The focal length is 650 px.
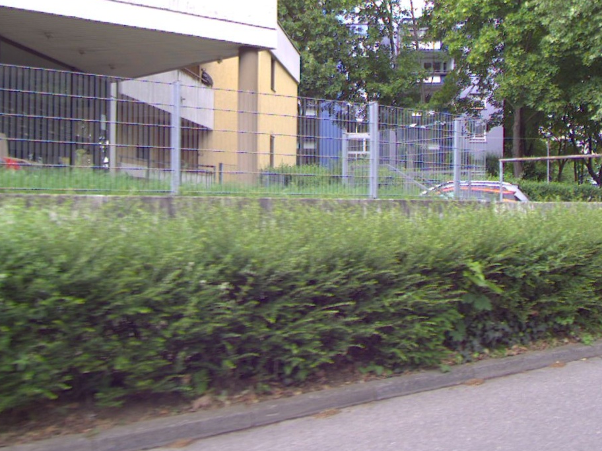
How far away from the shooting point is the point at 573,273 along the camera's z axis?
6203 mm

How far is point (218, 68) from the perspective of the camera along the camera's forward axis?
21.0 metres

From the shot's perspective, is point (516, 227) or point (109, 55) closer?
point (516, 227)

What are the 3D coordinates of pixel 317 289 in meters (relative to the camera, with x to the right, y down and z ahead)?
(0.11, 0.43, 4.61)

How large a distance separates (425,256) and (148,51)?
7353 millimetres

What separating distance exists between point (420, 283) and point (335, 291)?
77cm

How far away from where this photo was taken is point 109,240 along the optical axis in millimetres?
3829

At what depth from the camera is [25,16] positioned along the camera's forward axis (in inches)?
339

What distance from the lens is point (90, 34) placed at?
964cm

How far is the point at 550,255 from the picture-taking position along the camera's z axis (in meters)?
5.73

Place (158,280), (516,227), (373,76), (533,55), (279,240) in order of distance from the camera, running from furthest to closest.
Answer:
(373,76) > (533,55) > (516,227) > (279,240) > (158,280)

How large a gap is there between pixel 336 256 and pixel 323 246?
0.17 metres

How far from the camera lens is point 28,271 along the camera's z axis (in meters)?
3.41

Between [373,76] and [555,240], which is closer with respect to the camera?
[555,240]

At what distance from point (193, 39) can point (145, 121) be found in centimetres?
996

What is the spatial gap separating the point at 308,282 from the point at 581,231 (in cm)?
310

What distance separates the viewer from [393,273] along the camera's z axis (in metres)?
4.92

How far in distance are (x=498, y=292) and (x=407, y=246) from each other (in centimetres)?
118

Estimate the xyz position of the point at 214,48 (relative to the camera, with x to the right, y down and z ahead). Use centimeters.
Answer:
(-144, -283, 1058)

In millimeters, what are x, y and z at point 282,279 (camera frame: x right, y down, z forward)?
(-133, 344, 4337)

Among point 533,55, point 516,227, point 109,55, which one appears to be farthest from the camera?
point 533,55

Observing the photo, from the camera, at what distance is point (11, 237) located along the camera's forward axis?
3477mm

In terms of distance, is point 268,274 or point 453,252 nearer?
point 268,274
